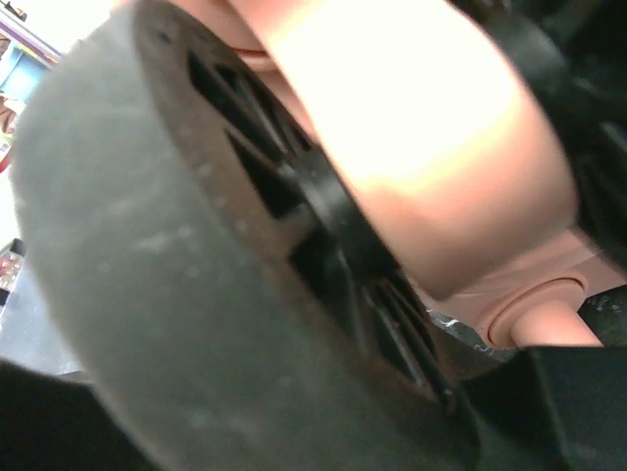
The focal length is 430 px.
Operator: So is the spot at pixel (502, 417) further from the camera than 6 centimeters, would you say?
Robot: No.
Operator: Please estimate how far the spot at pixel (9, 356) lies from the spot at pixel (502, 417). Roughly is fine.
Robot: About 75 centimeters, straight-line.
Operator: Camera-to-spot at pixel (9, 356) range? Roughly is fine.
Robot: Looks like 62 centimeters.
